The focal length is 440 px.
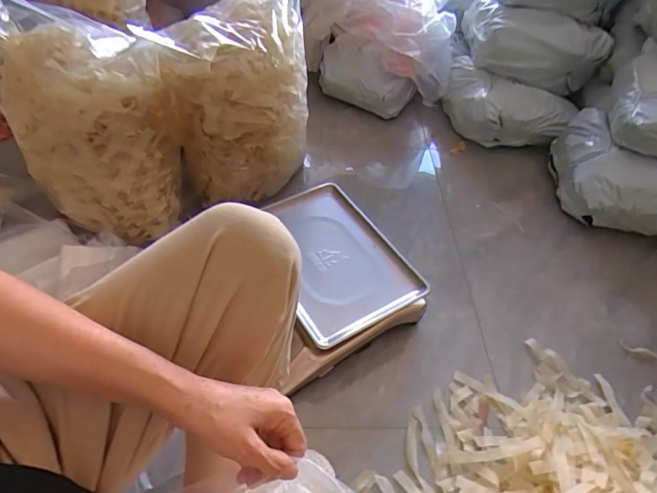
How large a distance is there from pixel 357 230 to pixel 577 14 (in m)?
0.840

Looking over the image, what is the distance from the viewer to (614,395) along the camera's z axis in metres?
0.771

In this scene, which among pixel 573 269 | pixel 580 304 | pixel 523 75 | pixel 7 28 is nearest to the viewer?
pixel 7 28

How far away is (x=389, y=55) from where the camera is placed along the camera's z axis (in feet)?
3.711

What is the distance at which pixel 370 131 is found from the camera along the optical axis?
1.195 metres

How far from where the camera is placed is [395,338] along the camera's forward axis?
82.6 centimetres

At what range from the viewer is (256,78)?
0.798m

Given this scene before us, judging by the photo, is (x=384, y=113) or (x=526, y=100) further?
(x=384, y=113)

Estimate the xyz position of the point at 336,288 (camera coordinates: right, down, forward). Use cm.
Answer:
(1.5, 7.5, 78.0)

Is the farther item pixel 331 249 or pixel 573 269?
pixel 573 269

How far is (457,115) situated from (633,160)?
42.5cm

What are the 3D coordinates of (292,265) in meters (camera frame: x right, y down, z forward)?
(-0.034, 0.018, 0.410)

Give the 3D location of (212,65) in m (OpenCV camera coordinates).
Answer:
(-0.201, -0.315, 0.758)

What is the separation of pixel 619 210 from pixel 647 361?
324mm

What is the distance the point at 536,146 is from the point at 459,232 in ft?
1.178

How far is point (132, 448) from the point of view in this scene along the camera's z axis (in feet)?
1.272

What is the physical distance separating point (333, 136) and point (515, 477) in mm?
874

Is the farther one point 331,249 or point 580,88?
point 580,88

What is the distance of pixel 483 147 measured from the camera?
1176mm

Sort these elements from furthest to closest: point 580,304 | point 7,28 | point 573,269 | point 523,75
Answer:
point 523,75
point 573,269
point 580,304
point 7,28

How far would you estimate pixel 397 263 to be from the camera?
82.7cm

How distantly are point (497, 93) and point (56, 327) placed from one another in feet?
3.519

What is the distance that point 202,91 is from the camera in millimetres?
766
